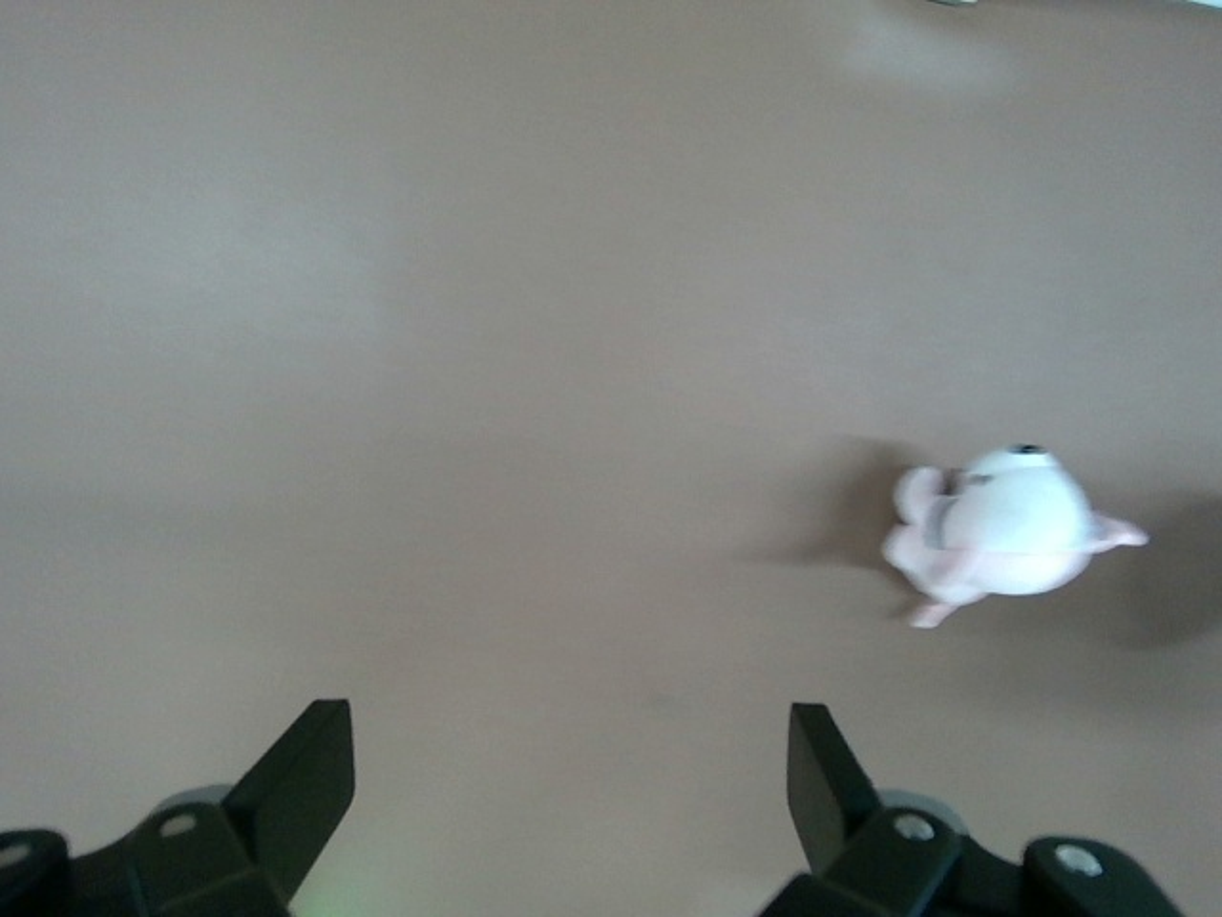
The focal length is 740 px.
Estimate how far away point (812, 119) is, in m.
0.619
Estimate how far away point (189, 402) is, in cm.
60.1
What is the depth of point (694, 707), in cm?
68.6
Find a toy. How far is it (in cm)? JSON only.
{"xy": [1012, 530], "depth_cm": 52.8}
